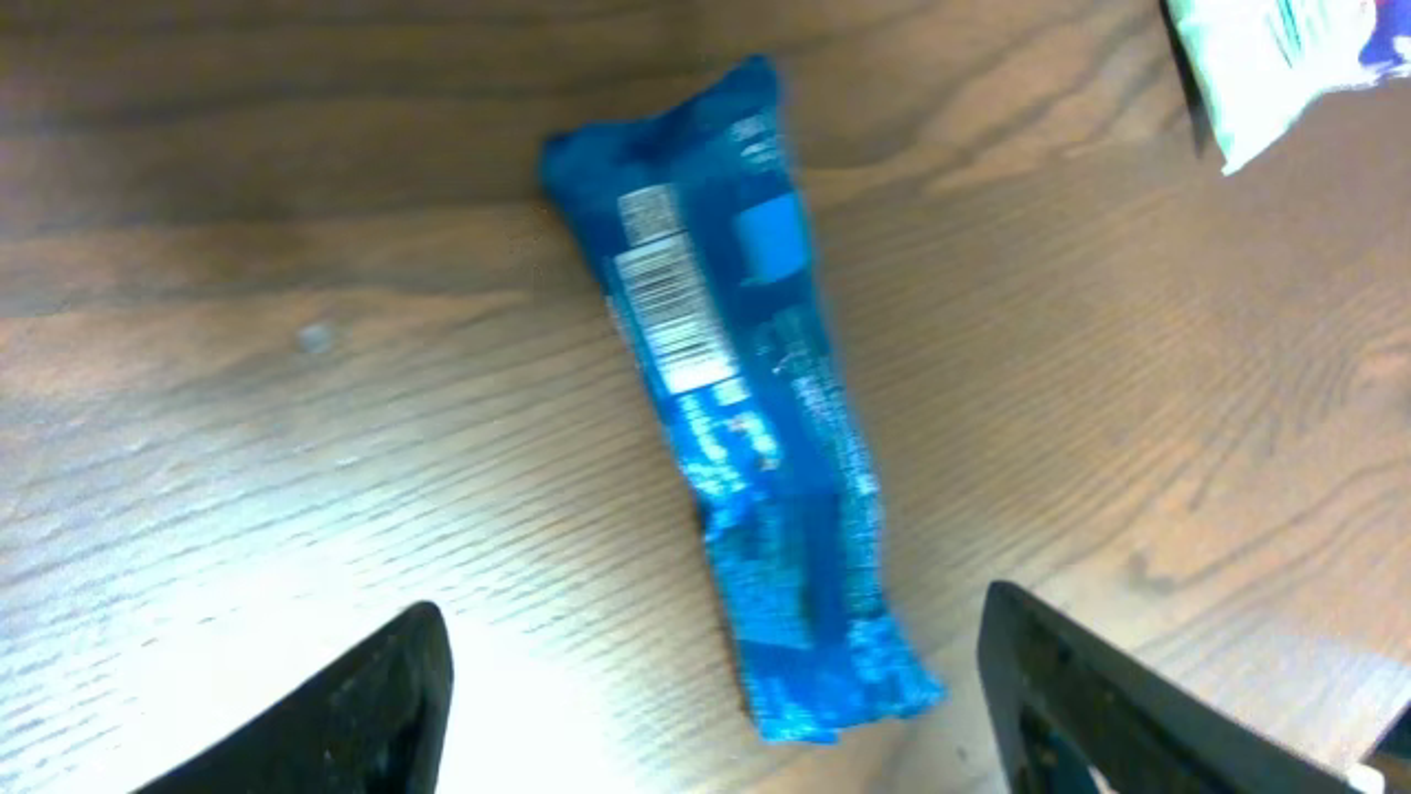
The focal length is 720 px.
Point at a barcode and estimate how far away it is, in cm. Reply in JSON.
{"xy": [669, 298], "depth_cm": 17.4}
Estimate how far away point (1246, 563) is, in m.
0.380
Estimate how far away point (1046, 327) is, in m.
0.281
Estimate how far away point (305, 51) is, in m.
0.152
